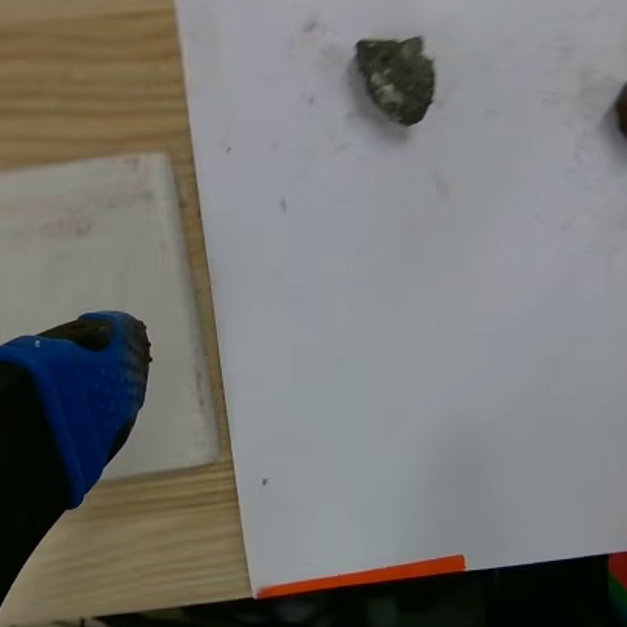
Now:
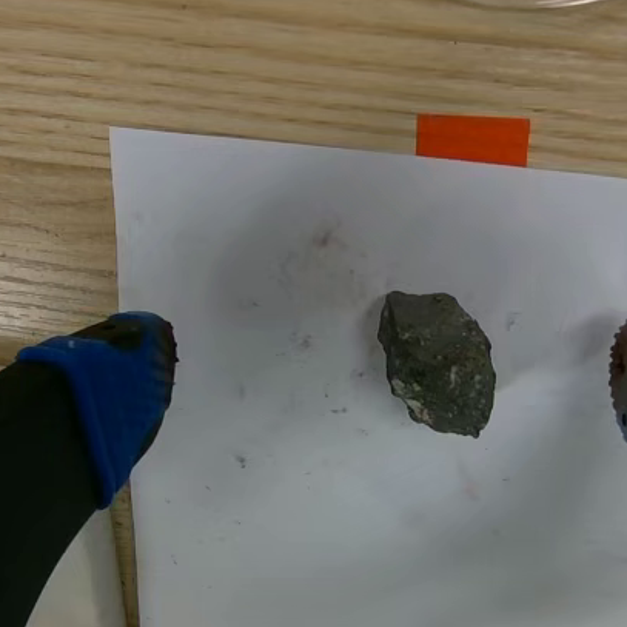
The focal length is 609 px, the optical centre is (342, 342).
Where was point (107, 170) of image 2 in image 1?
[172, 10]
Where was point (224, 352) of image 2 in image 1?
[259, 119]
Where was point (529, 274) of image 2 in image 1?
[436, 24]
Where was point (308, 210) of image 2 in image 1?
[298, 10]
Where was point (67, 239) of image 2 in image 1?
[148, 62]
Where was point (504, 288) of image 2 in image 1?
[424, 36]
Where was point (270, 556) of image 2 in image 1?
[316, 288]
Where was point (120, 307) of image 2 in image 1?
[186, 102]
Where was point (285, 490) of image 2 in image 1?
[317, 223]
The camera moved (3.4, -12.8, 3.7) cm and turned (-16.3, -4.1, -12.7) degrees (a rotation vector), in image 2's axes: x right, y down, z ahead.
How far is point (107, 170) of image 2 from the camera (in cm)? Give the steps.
Same point in image 1: (172, 10)
Lens distortion: small
Without the rotation = (172, 10) rotated by (16.3, 4.1, 12.7) degrees = (299, -290)
Parallax in y = -290 - 170 = -460 px
Pixels from centre = -290 - 342 = -632 px
Depth = (focal length * move down - pixels from centre * move ahead) / parallax = (609 * (-12.8) - (-632) * 3.7) / (-460) = (-7795.2 - (-2338.4)) / (-460) = -5456.8 / (-460) = 11.9 cm
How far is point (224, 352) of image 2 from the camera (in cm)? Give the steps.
Same point in image 1: (259, 119)
Lens distortion: small
Without the rotation = (259, 119) rotated by (16.3, 4.1, 12.7) degrees = (373, -115)
Parallax in y = -115 - 352 = -467 px
Pixels from centre = -115 - 342 = -457 px
Depth = (focal length * move down - pixels from centre * move ahead) / parallax = (609 * (-12.8) - (-457) * 3.7) / (-467) = (-7795.2 - (-1690.9)) / (-467) = -6104.3 / (-467) = 13.1 cm
